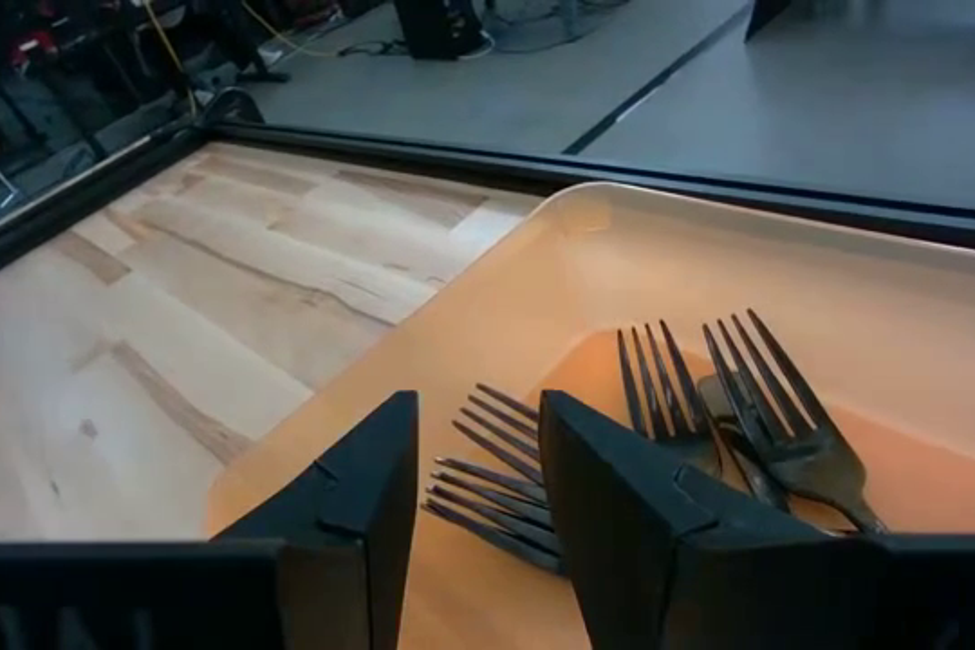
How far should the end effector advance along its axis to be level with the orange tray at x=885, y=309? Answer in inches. Around 2.7 in forward.
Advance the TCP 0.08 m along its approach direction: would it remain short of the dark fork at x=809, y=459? Nope.
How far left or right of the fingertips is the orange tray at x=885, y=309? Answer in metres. Looks like 0.123 m right.
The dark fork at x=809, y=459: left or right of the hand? Right, no doubt.
